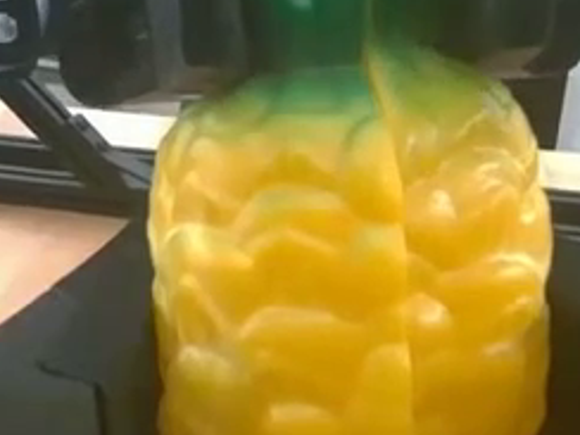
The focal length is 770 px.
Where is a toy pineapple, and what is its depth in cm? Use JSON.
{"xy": [352, 215], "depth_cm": 7.0}
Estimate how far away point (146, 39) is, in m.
0.13
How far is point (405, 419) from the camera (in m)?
0.07
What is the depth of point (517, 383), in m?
0.07
